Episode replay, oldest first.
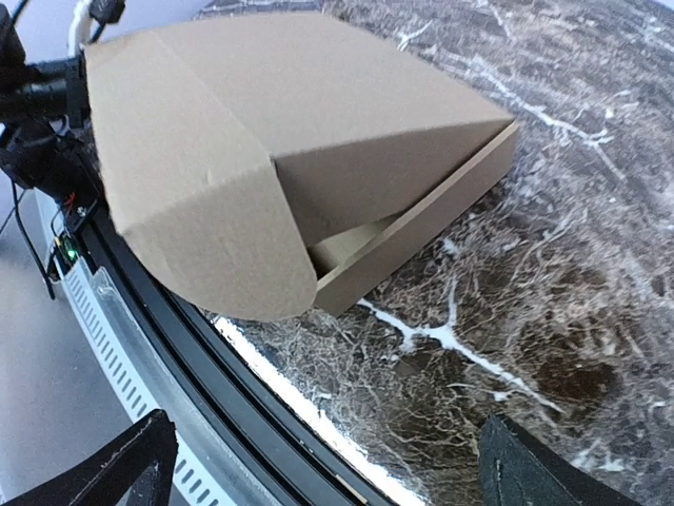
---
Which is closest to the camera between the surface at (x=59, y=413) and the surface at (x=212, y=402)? surface at (x=212, y=402)
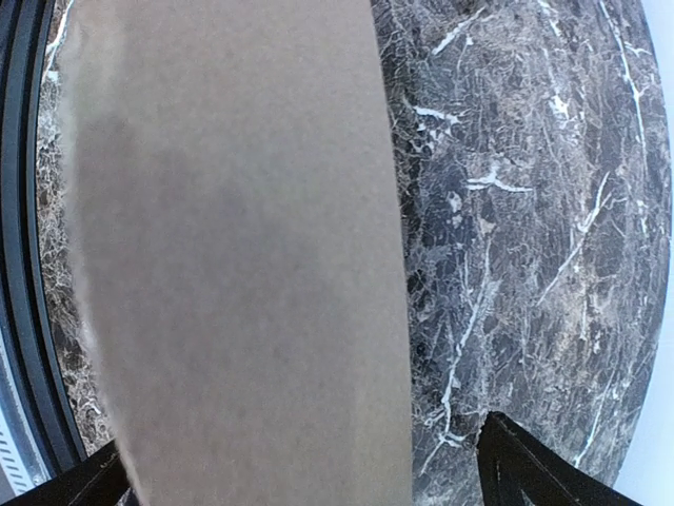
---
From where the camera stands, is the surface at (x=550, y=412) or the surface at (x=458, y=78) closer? surface at (x=458, y=78)
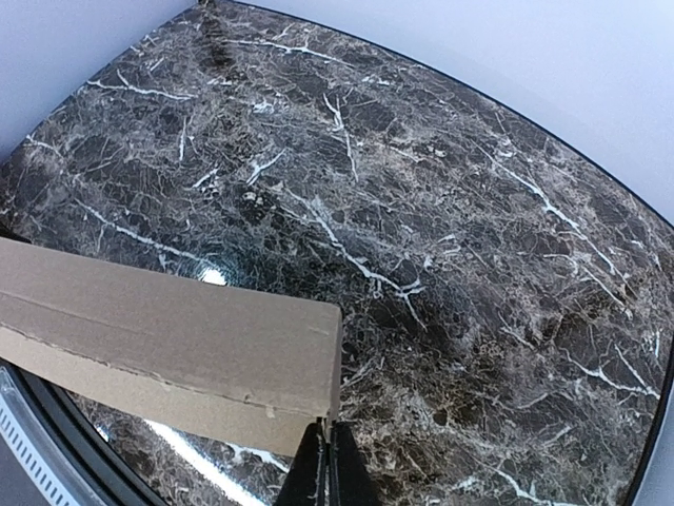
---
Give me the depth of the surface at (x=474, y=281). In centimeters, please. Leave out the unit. 38.5
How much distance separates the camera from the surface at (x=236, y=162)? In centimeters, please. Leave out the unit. 45.2
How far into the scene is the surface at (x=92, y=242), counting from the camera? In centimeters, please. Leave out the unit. 40.4
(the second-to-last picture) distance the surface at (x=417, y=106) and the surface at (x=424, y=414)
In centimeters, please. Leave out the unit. 25.7
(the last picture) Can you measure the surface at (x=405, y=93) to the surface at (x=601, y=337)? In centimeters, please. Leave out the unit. 44.6
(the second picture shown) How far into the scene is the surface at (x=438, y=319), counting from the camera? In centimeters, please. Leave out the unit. 27.9
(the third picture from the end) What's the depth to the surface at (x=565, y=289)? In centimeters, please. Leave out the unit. 21.9
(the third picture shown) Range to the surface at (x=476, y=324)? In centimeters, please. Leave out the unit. 36.5
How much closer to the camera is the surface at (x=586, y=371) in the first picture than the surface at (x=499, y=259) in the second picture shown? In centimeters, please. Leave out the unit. 9.0
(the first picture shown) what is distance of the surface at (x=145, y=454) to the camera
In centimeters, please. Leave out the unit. 7.5
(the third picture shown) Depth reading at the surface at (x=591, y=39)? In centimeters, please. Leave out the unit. 35.0
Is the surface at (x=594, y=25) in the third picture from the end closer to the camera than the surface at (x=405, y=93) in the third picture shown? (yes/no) yes
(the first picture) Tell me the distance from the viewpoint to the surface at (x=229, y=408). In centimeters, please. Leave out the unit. 26.0
